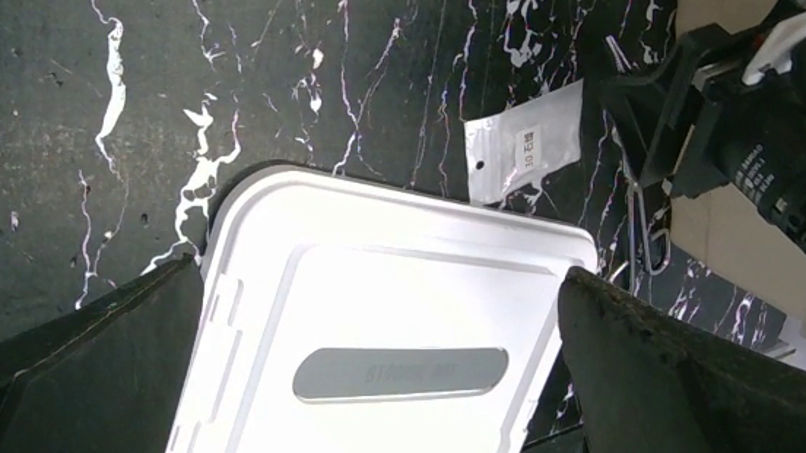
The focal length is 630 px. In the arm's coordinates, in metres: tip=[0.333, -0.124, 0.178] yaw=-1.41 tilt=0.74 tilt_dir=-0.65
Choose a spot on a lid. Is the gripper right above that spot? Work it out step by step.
Lid: at (375, 345)
Going straight down, the gripper lands at: (172, 112)
Gap right in the picture ≈ 0.095 m
Gap up in the picture ≈ -0.150 m
Picture right, in the arm's axes = (cos(yaw), sin(yaw)) = (cos(-1.41), sin(-1.41)) = (0.160, -0.987)
Picture up, in the arm's axes = (-sin(yaw), cos(yaw)) = (0.987, 0.160)
Move = gap right · picture right + gap up · picture up = 0.095 · (0.160, -0.987) + (-0.150) · (0.987, 0.160) = (-0.133, -0.118) m
Goal = tip + move = (0.333, -0.124) + (-0.133, -0.118) = (0.200, -0.242) m
Distance to move = √((-0.133)² + (-0.118)²) = 0.178 m
Lined up (within 0.02 m)? 0.178 ≥ 0.02, so no
